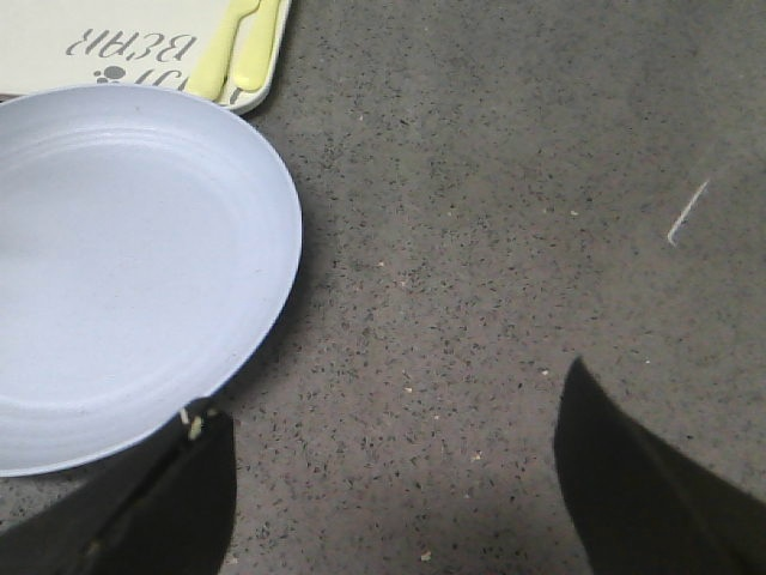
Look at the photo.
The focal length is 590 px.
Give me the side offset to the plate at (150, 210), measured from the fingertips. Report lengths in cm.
Left by 13.5 cm.
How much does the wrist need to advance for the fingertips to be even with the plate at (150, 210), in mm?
230 mm.
